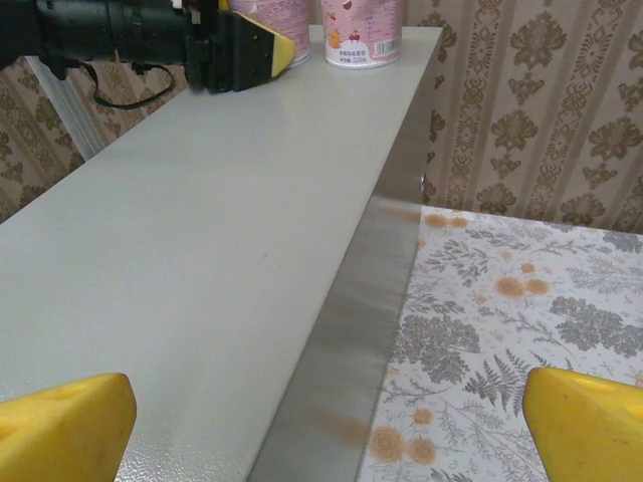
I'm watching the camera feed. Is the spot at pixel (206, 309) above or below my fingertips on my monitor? Above.
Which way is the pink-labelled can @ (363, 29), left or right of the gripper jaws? Right.
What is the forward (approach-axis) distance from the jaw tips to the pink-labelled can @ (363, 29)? 0.315 metres.
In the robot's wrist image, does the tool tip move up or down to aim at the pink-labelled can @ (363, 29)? Up.
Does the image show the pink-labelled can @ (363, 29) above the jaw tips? Yes.
